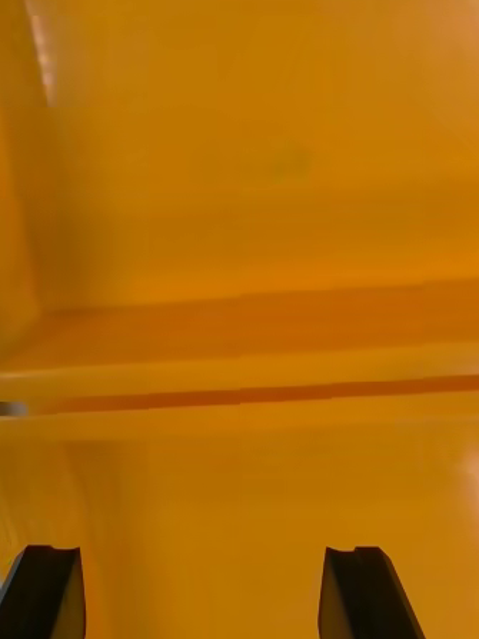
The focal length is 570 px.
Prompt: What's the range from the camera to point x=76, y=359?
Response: 25.3 cm

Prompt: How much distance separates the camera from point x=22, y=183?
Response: 28.2 cm

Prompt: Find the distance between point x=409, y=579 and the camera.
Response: 35.3 cm

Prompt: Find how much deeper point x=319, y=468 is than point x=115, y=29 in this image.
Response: 7.6 cm

